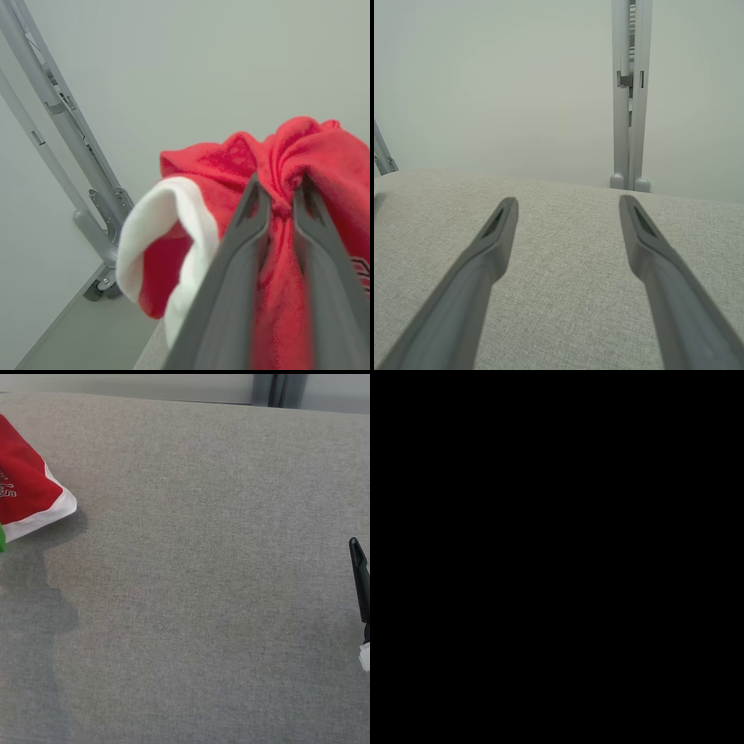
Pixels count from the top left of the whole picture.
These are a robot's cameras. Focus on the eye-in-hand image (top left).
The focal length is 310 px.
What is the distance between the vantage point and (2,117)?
29.52 inches

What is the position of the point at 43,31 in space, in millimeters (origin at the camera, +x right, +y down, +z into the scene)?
(-313, -347, 770)

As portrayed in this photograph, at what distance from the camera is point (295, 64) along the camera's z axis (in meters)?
0.553

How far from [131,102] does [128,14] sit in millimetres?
196

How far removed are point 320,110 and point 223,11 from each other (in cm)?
26.6

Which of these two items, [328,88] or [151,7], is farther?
[151,7]

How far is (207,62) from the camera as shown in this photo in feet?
2.079

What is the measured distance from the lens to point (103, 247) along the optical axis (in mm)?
944

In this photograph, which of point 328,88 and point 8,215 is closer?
point 328,88

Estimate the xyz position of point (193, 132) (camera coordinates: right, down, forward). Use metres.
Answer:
(0.020, -0.124, 0.756)

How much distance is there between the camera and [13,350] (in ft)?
2.487

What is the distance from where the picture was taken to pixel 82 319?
940 mm

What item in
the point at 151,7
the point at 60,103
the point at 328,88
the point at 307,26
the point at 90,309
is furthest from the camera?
the point at 90,309

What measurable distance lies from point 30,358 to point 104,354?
6.74 inches

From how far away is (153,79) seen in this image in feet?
2.348

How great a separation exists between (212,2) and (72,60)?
377mm

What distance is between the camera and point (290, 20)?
513 mm
